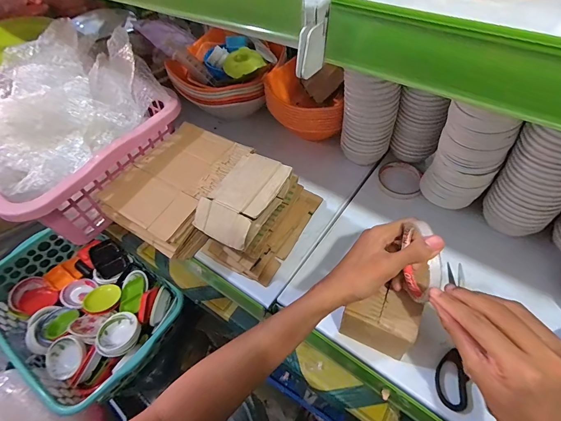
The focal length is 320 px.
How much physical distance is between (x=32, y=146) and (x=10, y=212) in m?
0.14

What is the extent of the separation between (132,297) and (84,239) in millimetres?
313

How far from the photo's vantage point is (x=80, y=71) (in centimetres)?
54.9

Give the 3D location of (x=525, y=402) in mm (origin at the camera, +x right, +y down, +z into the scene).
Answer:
(178, 139, 230)

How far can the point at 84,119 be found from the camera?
52.9 cm

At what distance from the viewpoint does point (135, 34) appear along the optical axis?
2.610 ft

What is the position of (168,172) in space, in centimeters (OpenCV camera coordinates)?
(-18.0, -6.2, 50.7)

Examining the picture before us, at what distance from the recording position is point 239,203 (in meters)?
0.42

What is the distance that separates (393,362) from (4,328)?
872 mm

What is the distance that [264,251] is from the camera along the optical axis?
459 mm

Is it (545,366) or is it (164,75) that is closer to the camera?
(545,366)

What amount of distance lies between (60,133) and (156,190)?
0.593 ft

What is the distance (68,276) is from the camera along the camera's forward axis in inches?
35.16

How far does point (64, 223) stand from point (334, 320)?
427mm

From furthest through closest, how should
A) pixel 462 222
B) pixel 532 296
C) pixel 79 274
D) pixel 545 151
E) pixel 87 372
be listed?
pixel 79 274, pixel 87 372, pixel 462 222, pixel 532 296, pixel 545 151

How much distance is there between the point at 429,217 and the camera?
560 mm

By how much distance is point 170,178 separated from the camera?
498mm

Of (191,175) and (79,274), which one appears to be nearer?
(191,175)

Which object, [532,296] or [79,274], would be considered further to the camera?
[79,274]

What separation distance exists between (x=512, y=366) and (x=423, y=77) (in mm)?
215

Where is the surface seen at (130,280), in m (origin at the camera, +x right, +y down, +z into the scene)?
(-0.386, 0.180, 0.814)

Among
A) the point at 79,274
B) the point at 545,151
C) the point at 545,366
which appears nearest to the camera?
the point at 545,366

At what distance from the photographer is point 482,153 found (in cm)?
43.3
